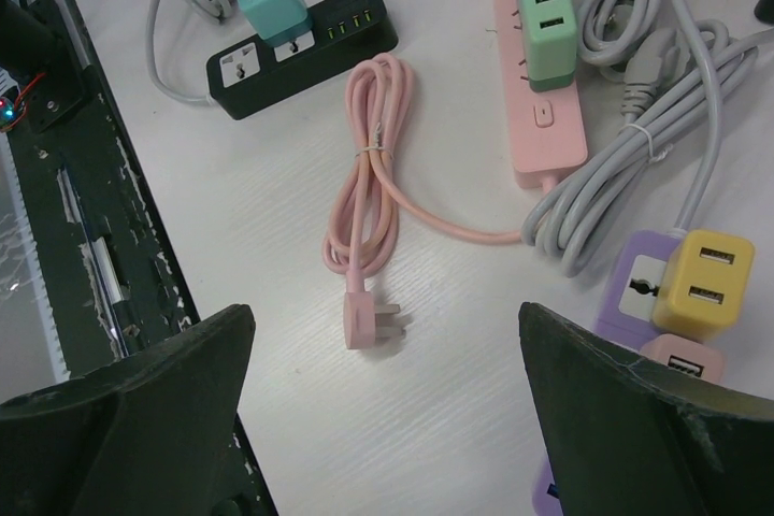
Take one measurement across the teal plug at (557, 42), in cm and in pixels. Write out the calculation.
Real size ≈ 2.8 cm
Opposite edges: (523, 46), (577, 40)
Apparent size = √((577 − 523)² + (46 − 40)²) = 54 px
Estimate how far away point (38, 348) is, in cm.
38.6
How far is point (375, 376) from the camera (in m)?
0.298
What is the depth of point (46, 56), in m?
0.482
